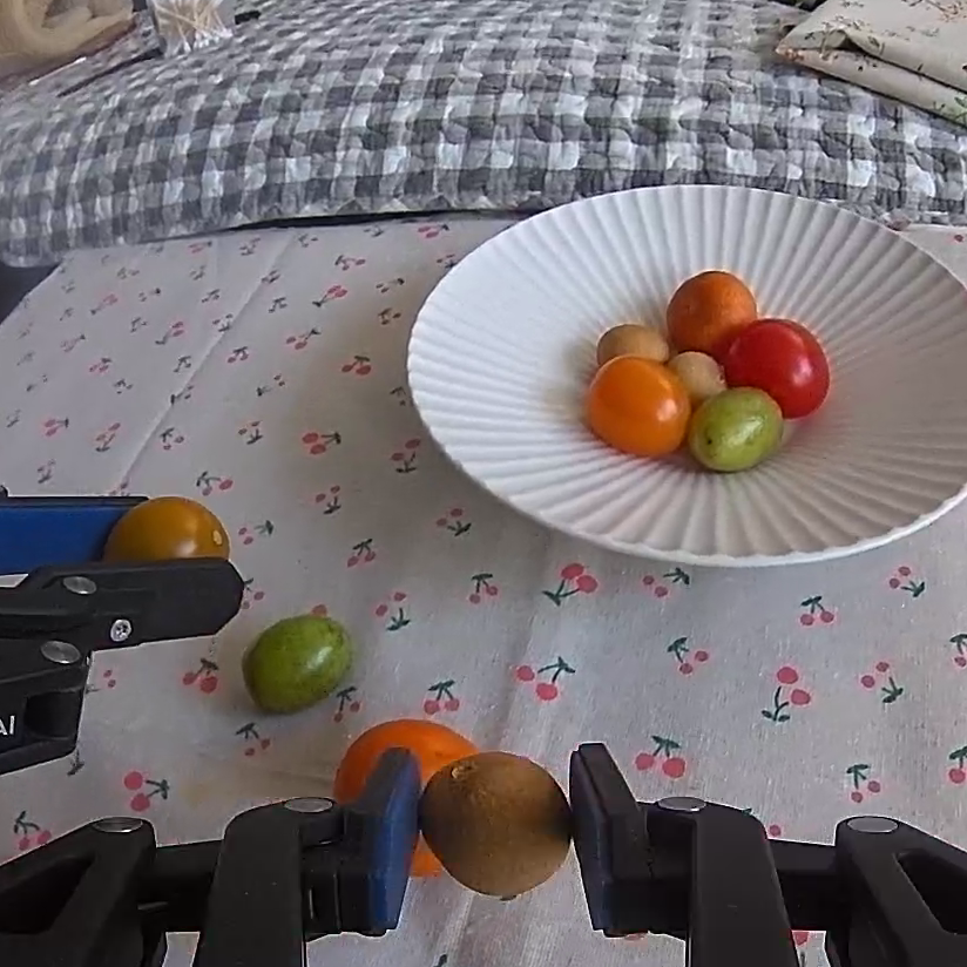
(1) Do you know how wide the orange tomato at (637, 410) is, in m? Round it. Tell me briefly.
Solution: Width-wise, the orange tomato at (637, 410) comes in at 0.04 m.
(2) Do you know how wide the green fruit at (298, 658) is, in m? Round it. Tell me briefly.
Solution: Width-wise, the green fruit at (298, 658) comes in at 0.04 m.
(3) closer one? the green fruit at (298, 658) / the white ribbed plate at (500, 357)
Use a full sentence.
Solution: Of the white ribbed plate at (500, 357) and the green fruit at (298, 658), the one nearer the lens is the green fruit.
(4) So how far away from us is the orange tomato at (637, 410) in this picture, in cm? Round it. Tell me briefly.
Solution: The depth of the orange tomato at (637, 410) is 29 cm.
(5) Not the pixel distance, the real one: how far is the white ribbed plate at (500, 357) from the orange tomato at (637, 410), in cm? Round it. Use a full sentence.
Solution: In the real scene, the white ribbed plate at (500, 357) and the orange tomato at (637, 410) are separated by 6 cm, point to point.
